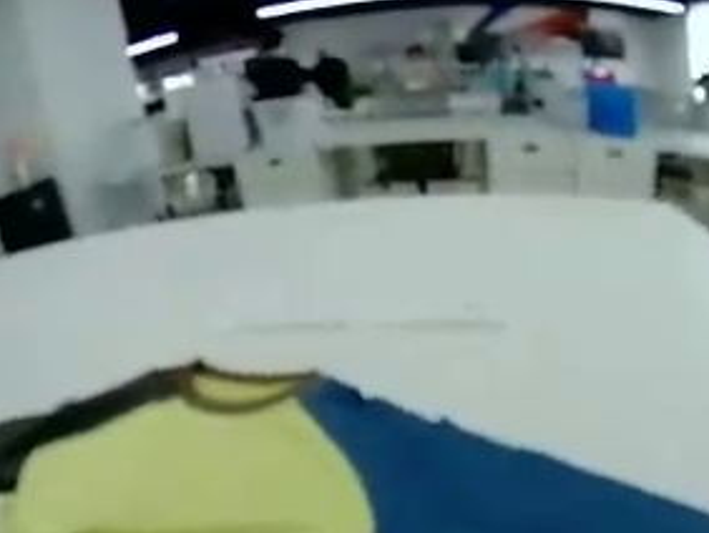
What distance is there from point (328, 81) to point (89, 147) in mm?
3396

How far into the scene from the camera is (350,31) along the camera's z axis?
595.0 centimetres

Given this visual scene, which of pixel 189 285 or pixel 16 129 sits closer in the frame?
pixel 189 285

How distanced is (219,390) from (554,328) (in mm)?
346

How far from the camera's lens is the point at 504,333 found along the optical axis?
52.7 cm

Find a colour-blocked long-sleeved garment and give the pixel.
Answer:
[189, 511]

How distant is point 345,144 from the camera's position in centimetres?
253.2

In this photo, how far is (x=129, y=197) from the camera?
300.8 cm

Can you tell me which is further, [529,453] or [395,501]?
[529,453]

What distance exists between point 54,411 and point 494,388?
432 mm

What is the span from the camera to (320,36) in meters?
5.938

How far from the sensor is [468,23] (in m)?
5.863

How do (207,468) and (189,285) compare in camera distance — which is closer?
(207,468)

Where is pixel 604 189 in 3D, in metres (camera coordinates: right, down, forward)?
(1.138, -0.409, 2.222)

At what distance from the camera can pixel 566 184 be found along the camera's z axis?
89.02 inches

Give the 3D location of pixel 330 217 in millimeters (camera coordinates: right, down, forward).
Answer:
(-45, -98, 1046)

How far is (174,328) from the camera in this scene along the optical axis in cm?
62.3

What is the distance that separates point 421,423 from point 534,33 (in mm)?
6632
